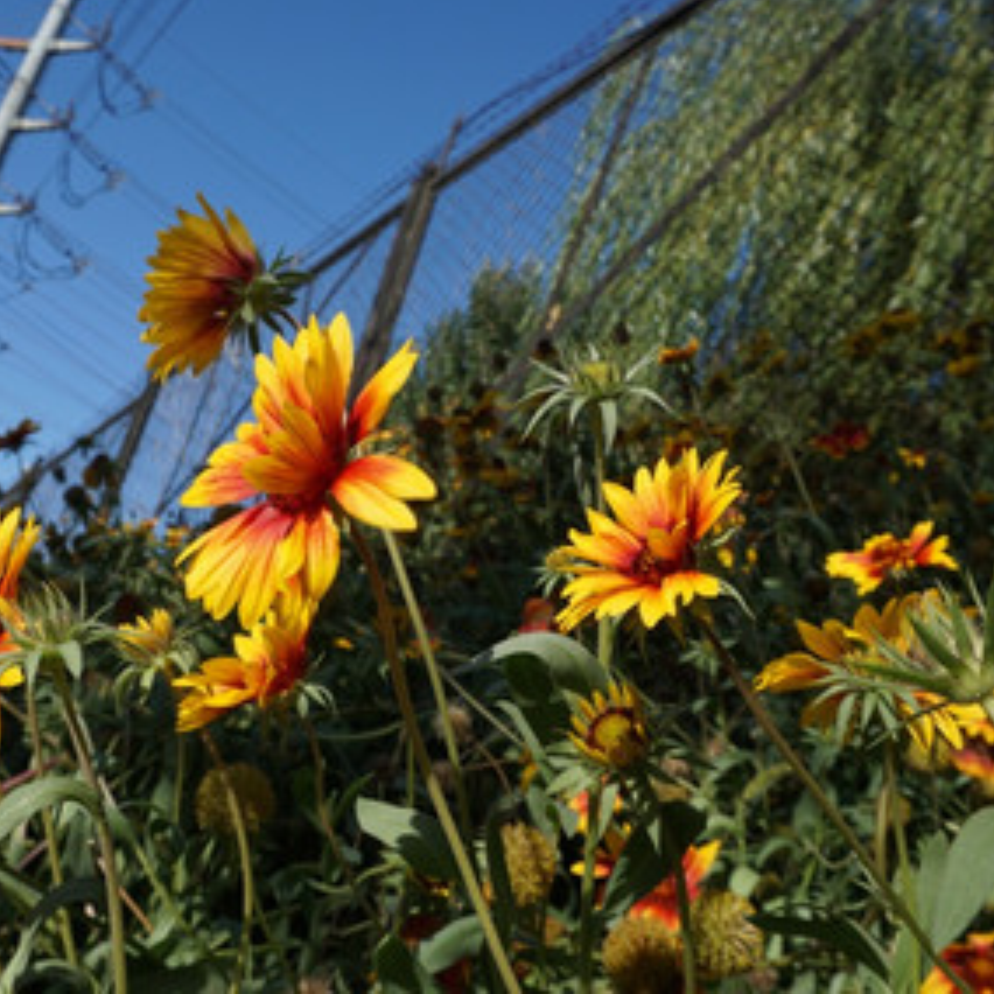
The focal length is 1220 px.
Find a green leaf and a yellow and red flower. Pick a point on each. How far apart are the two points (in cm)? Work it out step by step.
Green leaf: pixel (992, 862), depth ≈ 16.8 cm
Yellow and red flower: pixel (299, 477), depth ≈ 21.0 cm
Offset in the image plane ≈ 11.0 cm
Depth offset = 21.0 − 16.8 = 4.2 cm
Straight-line distance = √(offset in the image plane² + depth offset²) = √(11.0² + 4.2²) = 11.8 cm
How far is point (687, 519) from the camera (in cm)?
25.3
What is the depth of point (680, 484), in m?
0.261
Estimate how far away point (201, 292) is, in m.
0.264
